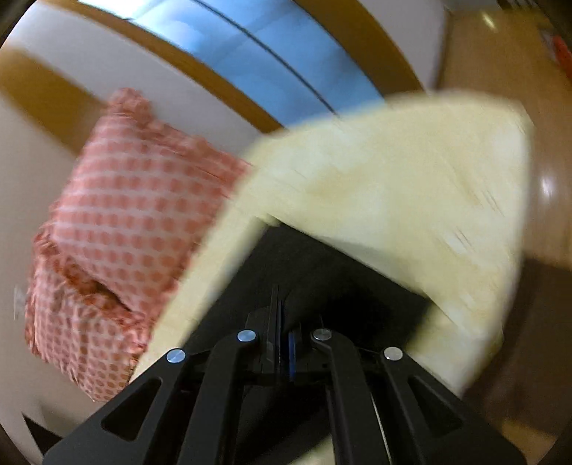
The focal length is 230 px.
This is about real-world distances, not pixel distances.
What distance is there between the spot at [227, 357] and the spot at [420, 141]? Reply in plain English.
roughly 18 cm
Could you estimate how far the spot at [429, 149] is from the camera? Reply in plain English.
I'd estimate 13 cm.
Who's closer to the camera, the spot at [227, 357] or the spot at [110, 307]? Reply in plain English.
I'd say the spot at [227, 357].
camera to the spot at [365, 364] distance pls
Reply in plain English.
The spot at [365, 364] sits about 7 cm away.
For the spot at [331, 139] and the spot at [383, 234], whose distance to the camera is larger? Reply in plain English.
The spot at [331, 139] is the farther one.
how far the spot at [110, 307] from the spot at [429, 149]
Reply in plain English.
approx 71 cm
